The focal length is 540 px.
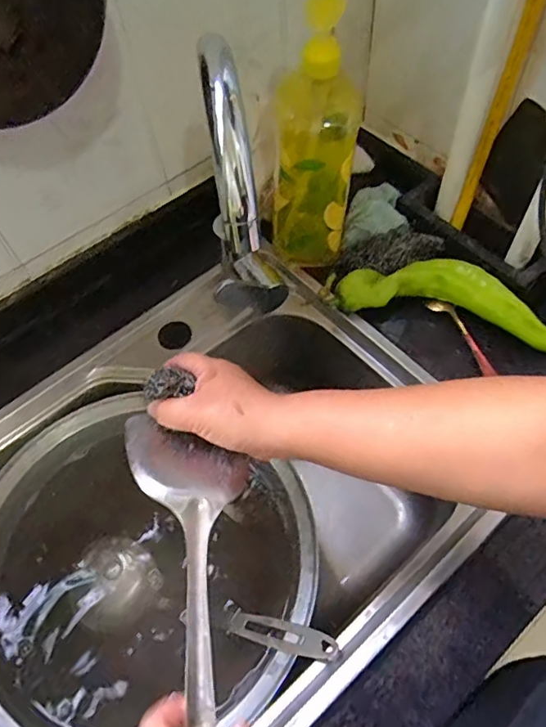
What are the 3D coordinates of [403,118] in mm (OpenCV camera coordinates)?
(168, -315, 689)

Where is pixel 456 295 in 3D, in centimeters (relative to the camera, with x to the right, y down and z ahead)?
(20.4, -7.6, 59.7)

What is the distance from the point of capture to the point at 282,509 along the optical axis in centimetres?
50.2

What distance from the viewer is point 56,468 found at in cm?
63.3

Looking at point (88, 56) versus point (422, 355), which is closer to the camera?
point (88, 56)

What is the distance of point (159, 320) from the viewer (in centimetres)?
63.3

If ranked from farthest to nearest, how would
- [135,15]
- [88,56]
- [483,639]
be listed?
[135,15] → [483,639] → [88,56]

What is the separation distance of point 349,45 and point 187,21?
0.768 feet

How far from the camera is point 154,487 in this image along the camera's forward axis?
15.26 inches

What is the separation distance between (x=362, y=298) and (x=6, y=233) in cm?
39.2

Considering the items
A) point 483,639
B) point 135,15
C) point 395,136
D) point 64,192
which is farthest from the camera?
point 395,136

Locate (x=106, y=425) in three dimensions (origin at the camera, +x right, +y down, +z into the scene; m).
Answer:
(-0.203, 0.076, 0.659)

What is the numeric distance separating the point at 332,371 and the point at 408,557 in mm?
228

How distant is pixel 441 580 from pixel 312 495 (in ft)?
0.43

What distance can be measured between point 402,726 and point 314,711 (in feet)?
0.23

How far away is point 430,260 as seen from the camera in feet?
2.03

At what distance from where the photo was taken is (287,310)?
655 mm

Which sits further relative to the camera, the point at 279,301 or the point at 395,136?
the point at 395,136

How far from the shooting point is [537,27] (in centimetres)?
48.5

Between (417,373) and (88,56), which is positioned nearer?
(88,56)

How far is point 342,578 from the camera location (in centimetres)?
48.3

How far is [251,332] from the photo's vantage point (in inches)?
24.92

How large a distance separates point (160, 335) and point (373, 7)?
0.46 metres
